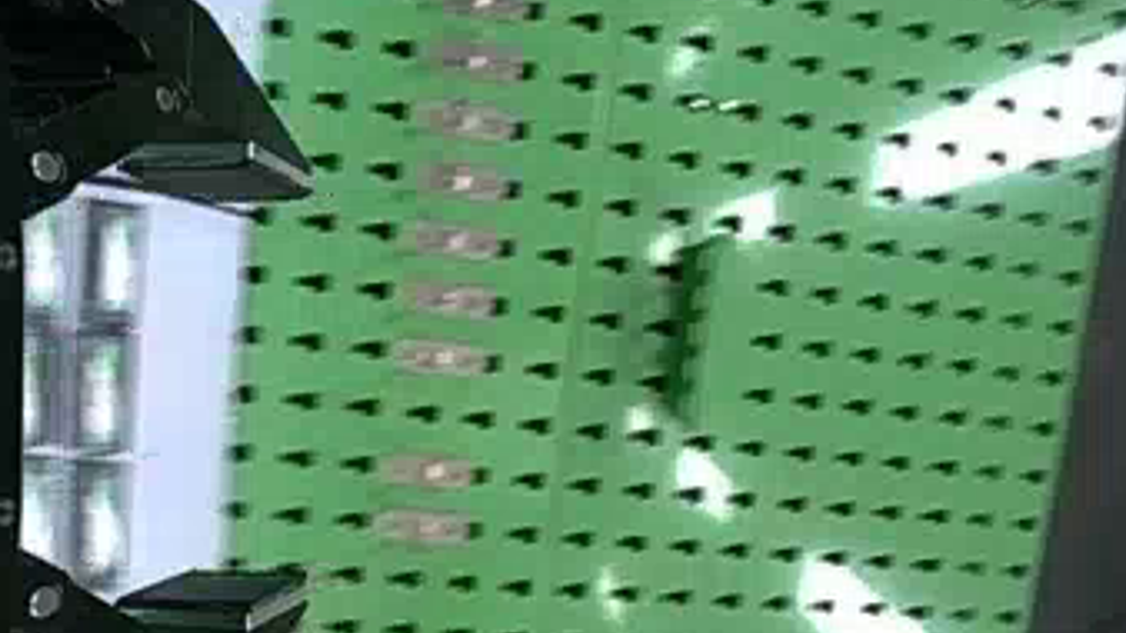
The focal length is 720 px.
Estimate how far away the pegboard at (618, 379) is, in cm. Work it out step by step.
True size ≈ 77.0 cm
Opposite edges: (241, 379), (1067, 379)
Size in pixels = 1067 - 241 = 826 px
Depth = focal length × true size / size in pixels = 720 × 77.0 / 826 = 67.1 cm
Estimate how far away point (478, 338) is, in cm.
62.4
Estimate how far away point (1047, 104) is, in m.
0.676
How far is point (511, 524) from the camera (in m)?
0.647
